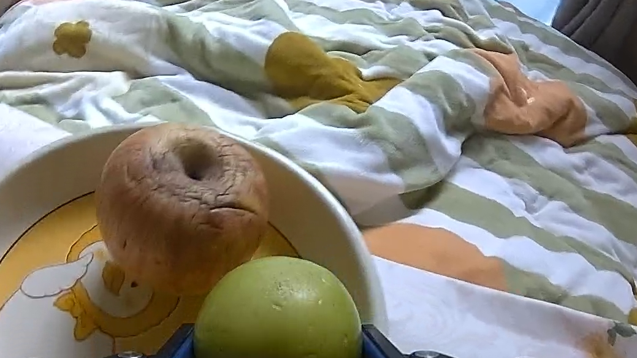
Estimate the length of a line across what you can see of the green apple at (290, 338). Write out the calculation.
Actual size ≈ 4.6 cm
Edges: (194, 338), (361, 338)
Apparent size = 361 - 194 = 167 px
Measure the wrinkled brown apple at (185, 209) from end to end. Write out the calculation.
Actual size ≈ 6.5 cm
Edges: (104, 168), (257, 245)
Apparent size = √((257 - 104)² + (245 - 168)²) = 171 px
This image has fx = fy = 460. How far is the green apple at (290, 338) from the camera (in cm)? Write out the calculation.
Distance from the camera = focal length · actual size / apparent size = 460 · 4.6 / 167 = 12.7 cm
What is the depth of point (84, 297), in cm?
19.1
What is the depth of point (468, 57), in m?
0.606
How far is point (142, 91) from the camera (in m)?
0.562
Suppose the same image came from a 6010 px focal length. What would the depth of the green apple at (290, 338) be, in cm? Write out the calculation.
Distance from the camera = focal length · actual size / apparent size = 6010 · 4.6 / 167 = 165.5 cm
